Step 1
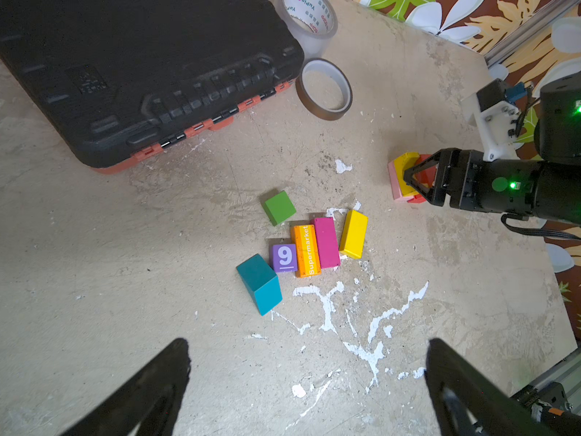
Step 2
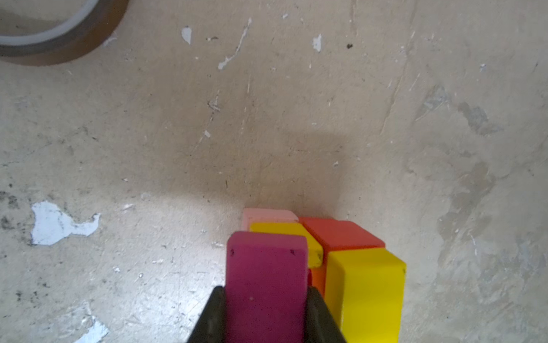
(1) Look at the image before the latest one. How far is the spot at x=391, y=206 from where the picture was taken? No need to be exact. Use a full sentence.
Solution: Relative to the camera, the spot at x=391, y=206 sits at a depth of 382 mm.
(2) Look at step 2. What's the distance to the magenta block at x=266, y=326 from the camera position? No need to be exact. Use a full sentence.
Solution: The magenta block at x=266, y=326 sits 80 mm from the camera.
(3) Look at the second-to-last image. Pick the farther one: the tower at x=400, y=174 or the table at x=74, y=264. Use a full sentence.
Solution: Between the table at x=74, y=264 and the tower at x=400, y=174, the one that lies farther from the camera is the tower.
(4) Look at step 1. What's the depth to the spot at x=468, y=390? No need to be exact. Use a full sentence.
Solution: Relative to the camera, the spot at x=468, y=390 sits at a depth of 68 mm.
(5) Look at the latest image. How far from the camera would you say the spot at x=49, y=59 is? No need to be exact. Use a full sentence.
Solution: The range from the camera to the spot at x=49, y=59 is 106 mm.
